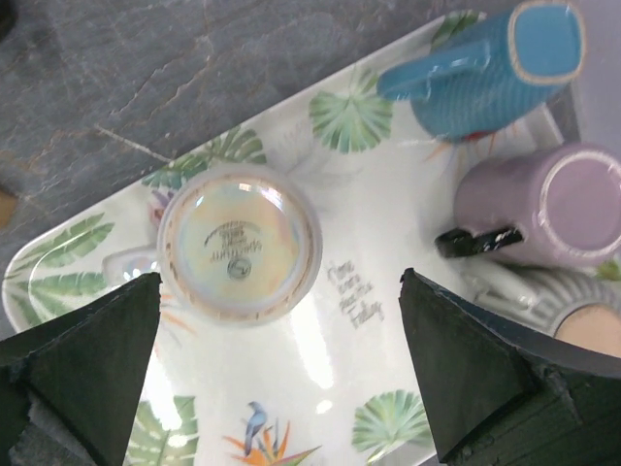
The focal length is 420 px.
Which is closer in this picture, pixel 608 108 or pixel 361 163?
pixel 361 163

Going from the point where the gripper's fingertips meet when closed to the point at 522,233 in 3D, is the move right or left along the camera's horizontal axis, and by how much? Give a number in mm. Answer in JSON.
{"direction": "right", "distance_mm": 149}

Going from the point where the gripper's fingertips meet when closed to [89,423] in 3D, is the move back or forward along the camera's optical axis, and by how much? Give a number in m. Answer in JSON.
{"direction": "back", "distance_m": 0.057}

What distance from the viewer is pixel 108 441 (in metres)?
0.101

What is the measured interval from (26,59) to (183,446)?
325 millimetres

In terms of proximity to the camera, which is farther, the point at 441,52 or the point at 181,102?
the point at 181,102

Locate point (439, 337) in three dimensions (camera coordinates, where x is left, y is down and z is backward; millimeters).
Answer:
(-34, 28, -114)

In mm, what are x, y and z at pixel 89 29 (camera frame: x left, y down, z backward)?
(170, -157, -311)

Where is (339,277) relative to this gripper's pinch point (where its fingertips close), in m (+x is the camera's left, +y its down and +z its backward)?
(-0.034, 0.018, -0.192)

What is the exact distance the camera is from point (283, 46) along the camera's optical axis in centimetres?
33.6

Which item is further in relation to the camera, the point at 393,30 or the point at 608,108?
the point at 608,108

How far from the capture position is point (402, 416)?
35.6cm

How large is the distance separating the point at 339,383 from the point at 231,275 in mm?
178

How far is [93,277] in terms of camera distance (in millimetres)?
313

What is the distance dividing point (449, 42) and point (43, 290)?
0.351 m

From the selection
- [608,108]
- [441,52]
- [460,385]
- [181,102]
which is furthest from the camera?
[608,108]

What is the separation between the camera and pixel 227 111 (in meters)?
0.330

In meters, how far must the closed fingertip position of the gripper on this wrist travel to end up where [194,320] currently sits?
0.200

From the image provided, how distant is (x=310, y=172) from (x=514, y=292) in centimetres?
17.2

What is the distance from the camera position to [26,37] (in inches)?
11.95

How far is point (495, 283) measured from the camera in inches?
12.21

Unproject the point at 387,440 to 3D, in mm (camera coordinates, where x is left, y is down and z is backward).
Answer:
(-64, 174, -355)

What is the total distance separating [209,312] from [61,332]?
12.6cm

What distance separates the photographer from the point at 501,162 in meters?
0.331

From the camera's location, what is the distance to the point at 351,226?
1.123 ft

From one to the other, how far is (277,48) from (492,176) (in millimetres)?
195

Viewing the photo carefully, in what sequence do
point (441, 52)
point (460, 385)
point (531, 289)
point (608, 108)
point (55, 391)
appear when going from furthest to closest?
point (608, 108), point (531, 289), point (441, 52), point (460, 385), point (55, 391)
